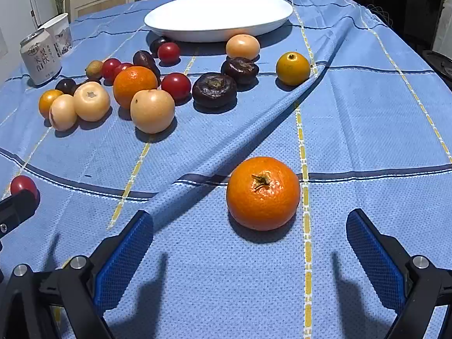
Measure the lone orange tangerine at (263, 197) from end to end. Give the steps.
Real size: about 4.4 cm
Edge pixels: (263, 156), (263, 231)
Apparent size = 231 - 156 = 75 px
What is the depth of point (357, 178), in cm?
17.2
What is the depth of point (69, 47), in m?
0.36
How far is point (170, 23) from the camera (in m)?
0.39
